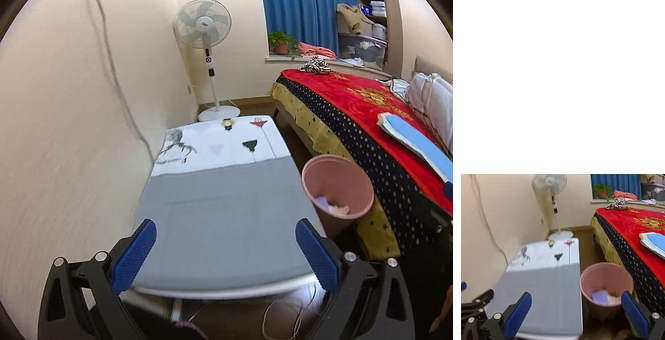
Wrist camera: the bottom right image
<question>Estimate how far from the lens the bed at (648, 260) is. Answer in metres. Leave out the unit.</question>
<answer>0.315</answer>
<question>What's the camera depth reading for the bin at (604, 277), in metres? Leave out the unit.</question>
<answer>0.570</answer>
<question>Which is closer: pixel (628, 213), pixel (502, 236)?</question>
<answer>pixel (502, 236)</answer>
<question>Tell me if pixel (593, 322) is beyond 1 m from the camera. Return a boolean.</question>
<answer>false</answer>
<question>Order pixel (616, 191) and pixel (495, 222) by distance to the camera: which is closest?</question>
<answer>pixel (495, 222)</answer>
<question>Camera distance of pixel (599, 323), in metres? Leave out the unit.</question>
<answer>0.542</answer>
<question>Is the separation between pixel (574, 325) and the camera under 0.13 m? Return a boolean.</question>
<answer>false</answer>
